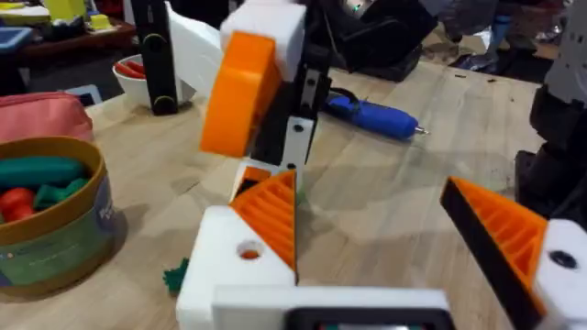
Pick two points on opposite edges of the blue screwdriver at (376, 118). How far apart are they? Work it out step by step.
Real size: about 4.5 cm
Endpoints: (372, 131), (381, 105)
Size in the image = sqrt((381 - 372)^2 + (131 - 105)^2) = 28 px
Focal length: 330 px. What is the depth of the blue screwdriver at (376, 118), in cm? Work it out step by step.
Distance from the camera = focal length * real size / size in the image = 330 * 4.5 / 28 = 53.0 cm
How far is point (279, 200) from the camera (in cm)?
16.1
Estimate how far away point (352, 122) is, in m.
0.584
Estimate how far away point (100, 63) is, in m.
2.951
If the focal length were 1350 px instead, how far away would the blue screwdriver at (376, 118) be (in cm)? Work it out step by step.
Distance from the camera = focal length * real size / size in the image = 1350 * 4.5 / 28 = 217.0 cm
